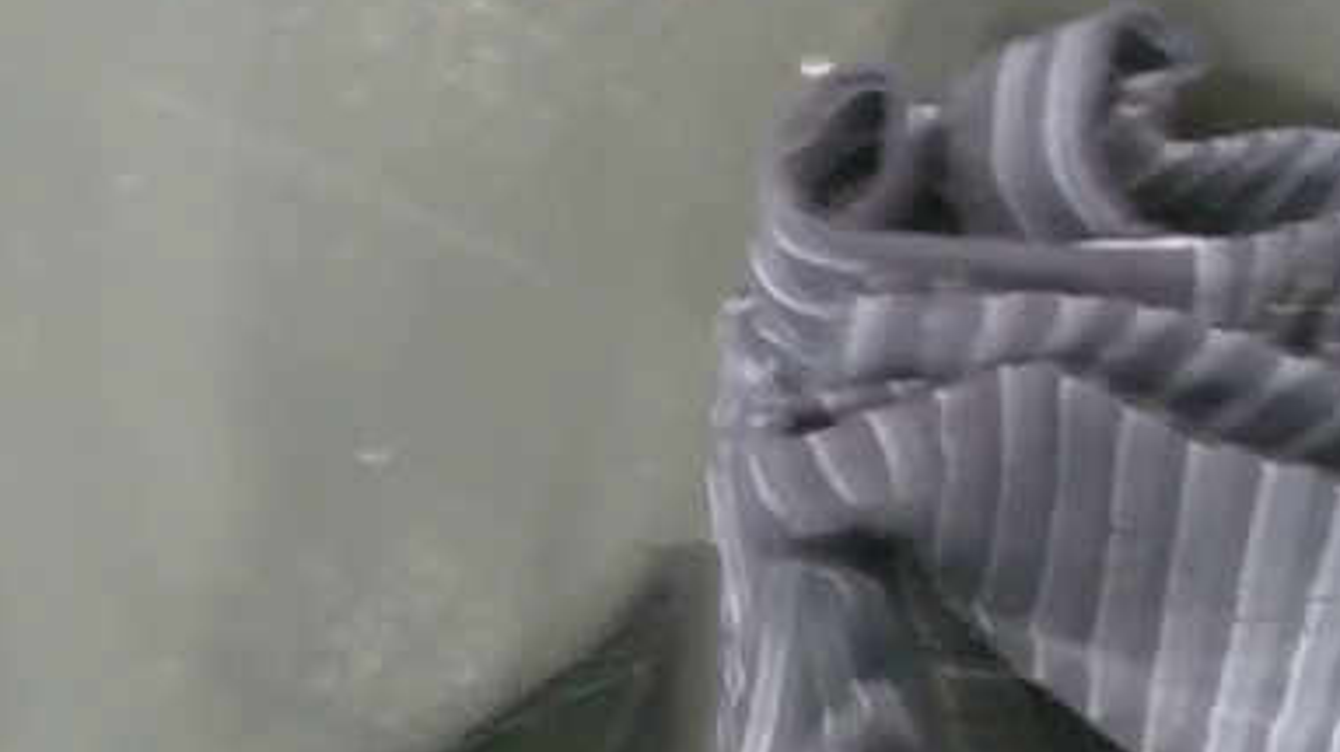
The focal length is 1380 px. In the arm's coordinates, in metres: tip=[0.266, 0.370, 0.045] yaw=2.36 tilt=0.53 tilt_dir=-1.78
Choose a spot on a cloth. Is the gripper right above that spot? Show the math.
Cloth: pixel (1261, 431)
Going straight down, the gripper lands at: (794, 568)
Error right in the picture ~ 0.045 m
Error up in the picture ~ 0.024 m
Picture right, in the arm's axes = (cos(yaw), sin(yaw)) = (cos(2.36), sin(2.36)) = (-0.710, 0.704)
Picture up, in the arm's axes = (-sin(yaw), cos(yaw)) = (-0.704, -0.710)
Move = error right * picture right + error up * picture up = 0.045 * (-0.710, 0.704) + 0.024 * (-0.704, -0.710) = (-0.049, 0.015) m
New position = tip + move = (0.266, 0.370) + (-0.049, 0.015) = (0.217, 0.385) m
Length of the move = sqrt((-0.049)**2 + 0.015**2) = 0.051 m
Lined up (within 0.02 m)? 0.051 >= 0.02, so no
